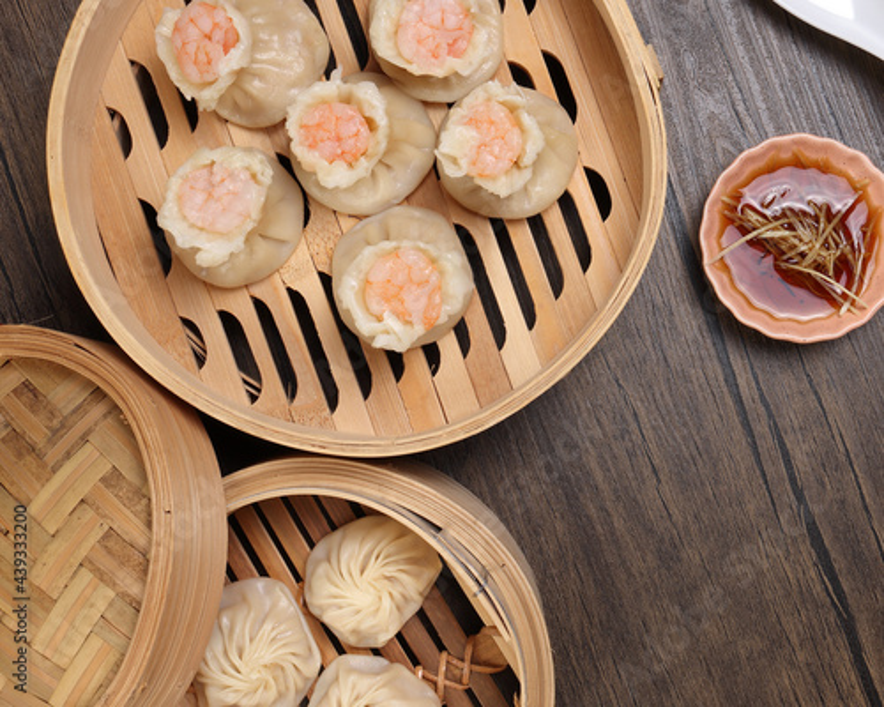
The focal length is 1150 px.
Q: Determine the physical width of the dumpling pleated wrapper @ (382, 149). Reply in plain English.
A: Best guess: 4.7 cm.
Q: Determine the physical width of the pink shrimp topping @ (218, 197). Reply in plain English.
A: Best guess: 2.6 cm.
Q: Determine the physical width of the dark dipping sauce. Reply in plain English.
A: Best guess: 5.4 cm.
